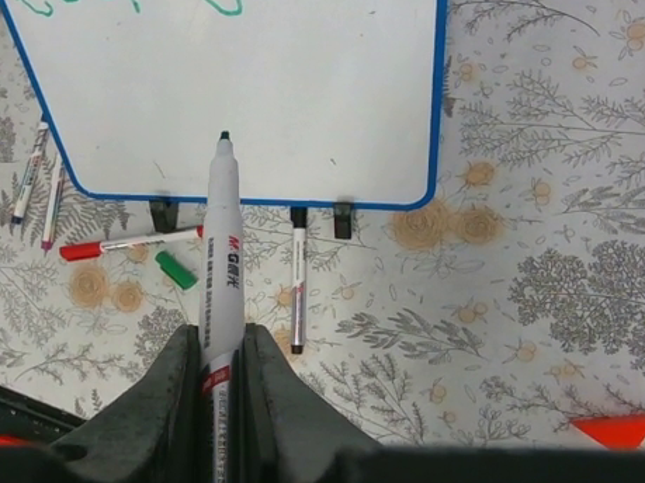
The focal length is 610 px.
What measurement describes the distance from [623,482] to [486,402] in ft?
1.48

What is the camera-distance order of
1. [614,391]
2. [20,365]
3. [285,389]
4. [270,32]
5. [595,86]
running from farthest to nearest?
[20,365]
[595,86]
[614,391]
[270,32]
[285,389]

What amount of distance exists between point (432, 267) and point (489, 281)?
0.04 meters

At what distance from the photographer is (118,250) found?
20.61 inches

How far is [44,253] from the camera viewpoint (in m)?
0.54

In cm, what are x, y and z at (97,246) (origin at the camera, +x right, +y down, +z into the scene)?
(-20.0, 0.4, 51.8)

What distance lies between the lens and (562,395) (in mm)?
456

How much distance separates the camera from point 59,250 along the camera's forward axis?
1.743 feet

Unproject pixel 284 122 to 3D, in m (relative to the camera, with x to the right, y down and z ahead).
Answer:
(-0.029, -0.085, 0.441)

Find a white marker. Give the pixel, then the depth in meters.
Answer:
(222, 240), 0.144 meters

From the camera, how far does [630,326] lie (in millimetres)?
456

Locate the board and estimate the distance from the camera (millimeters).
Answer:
(242,100), 434 millimeters

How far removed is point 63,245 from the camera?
20.99 inches

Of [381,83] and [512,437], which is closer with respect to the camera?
[381,83]

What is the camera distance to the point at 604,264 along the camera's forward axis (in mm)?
464

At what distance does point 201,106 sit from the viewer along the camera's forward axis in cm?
44.2

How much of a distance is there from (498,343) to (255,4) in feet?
0.96

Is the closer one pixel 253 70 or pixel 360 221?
pixel 253 70

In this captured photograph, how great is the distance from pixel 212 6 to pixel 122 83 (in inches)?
3.65
